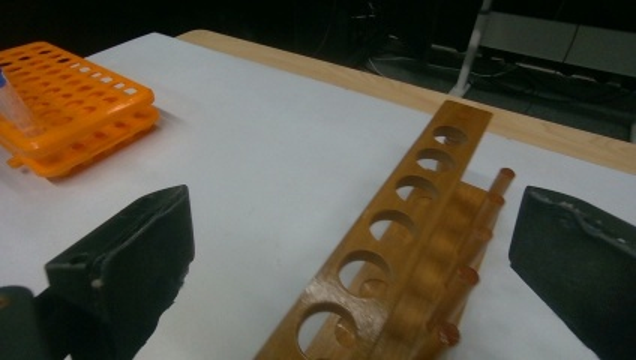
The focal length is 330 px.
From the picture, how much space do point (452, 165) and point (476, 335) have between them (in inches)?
4.23

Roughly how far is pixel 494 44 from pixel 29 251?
1717 mm

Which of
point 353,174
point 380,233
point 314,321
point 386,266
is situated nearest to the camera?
point 386,266

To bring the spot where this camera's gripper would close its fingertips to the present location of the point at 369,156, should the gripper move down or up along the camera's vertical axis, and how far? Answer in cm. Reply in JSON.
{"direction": "up", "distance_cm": 3.0}

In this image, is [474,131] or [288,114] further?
[288,114]

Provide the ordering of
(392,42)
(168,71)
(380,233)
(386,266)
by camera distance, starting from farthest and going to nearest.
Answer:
(392,42)
(168,71)
(380,233)
(386,266)

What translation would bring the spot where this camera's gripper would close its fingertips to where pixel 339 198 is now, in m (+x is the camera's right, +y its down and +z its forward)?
(0.011, 0.010, 0.175)

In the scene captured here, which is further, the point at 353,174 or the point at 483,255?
the point at 353,174

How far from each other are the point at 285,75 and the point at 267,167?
195 millimetres

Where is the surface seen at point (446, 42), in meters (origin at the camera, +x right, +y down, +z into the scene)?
(0.781, -0.830, 1.966)

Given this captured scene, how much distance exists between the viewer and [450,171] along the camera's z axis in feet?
0.610

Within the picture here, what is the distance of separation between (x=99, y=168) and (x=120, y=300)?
1.033 feet

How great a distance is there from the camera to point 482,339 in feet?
0.656

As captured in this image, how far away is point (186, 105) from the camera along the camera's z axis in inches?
15.82

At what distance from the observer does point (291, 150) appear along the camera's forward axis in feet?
1.106

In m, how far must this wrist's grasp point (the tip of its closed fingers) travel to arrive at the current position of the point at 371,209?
0.057

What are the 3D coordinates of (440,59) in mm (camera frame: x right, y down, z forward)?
(733, -719, 1937)

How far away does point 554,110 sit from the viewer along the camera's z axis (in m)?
1.535

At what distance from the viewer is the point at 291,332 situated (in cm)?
12.1

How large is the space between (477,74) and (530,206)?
1.949 m

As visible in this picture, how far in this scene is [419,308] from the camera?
19.9 cm

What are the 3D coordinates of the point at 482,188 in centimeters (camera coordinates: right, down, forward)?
(15.0, 0.8, 29.5)

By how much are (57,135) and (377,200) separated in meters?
0.282

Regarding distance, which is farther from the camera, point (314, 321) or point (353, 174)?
point (353, 174)

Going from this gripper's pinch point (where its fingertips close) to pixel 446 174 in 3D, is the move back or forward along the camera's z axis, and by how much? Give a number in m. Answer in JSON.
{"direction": "forward", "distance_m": 0.072}

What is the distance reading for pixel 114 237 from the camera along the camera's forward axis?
0.061 m

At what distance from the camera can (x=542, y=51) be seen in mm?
1377
